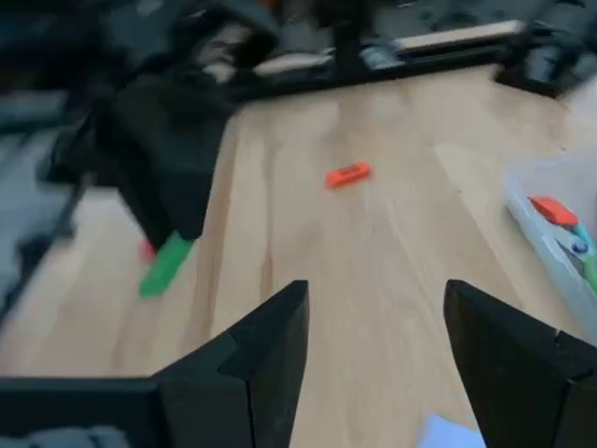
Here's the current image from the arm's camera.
the spot at (560, 117) z-depth (cm):
45.6
depth at the spot at (166, 183) (cm):
20.6
the spot at (374, 375) distance from the spot at (560, 117) (cm):
40.0
the spot at (285, 60) depth estimate (cm):
69.7
the spot at (374, 375) z-depth (cm):
26.2
